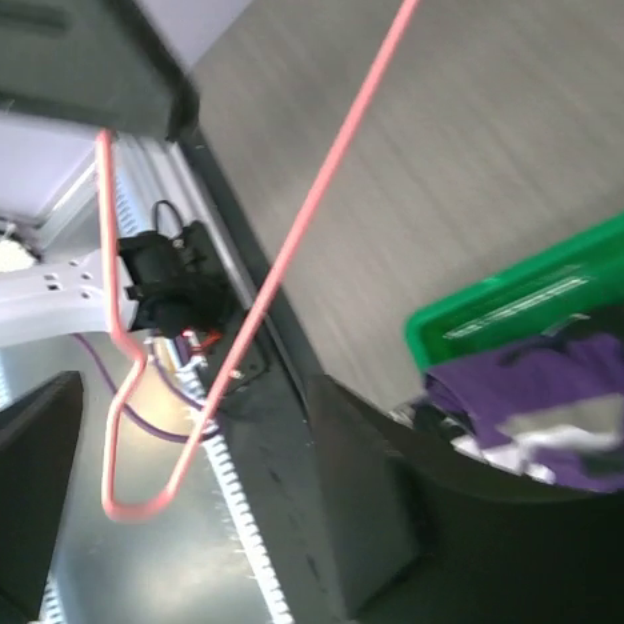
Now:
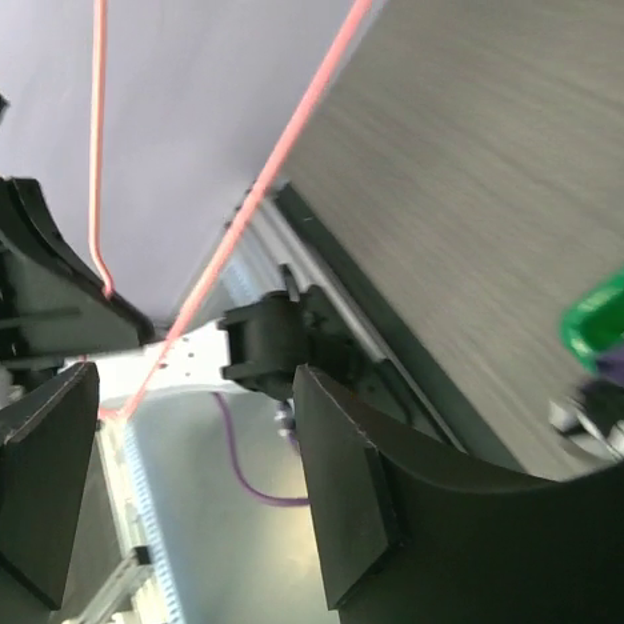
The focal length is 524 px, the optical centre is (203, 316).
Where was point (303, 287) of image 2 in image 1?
[186, 220]
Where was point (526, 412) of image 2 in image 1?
[361, 376]
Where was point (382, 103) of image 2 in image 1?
[291, 45]
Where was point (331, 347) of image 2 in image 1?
[208, 292]
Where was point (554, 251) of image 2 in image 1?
[412, 245]
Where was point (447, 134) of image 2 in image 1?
[346, 101]
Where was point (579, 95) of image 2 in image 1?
[463, 105]
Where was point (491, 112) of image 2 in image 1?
[389, 94]
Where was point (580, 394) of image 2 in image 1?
[410, 408]
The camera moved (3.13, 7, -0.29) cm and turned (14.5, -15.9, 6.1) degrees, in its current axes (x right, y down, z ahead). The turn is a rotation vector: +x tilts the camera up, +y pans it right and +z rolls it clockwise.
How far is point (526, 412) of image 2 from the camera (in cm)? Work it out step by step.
In image 1: (361, 376)
Lens distortion: small
Corrected for the turn = (361, 376) rotated by (-14.5, 15.9, -6.1) degrees = (572, 507)
Disparity in y = 507 - 412 = 95 px
Pixels from centre = 507 - 316 = 191 px
Depth = (focal length * move down - pixels from centre * move ahead) / disparity = (524 * 7 - 191 * (-0.29)) / 95 = (3668 - (-55.39)) / 95 = 3723.39 / 95 = 39.2 cm
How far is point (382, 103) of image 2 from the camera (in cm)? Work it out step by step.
In image 1: (291, 45)
Lens distortion: small
Corrected for the turn = (291, 45) rotated by (-14.5, 15.9, -6.1) degrees = (412, 168)
Disparity in y = 168 - 103 = 65 px
Pixels from centre = 168 - 316 = -148 px
Depth = (focal length * move down - pixels from centre * move ahead) / disparity = (524 * 7 - (-148) * (-0.29)) / 65 = (3668 - 42.92) / 65 = 3625.08 / 65 = 55.8 cm
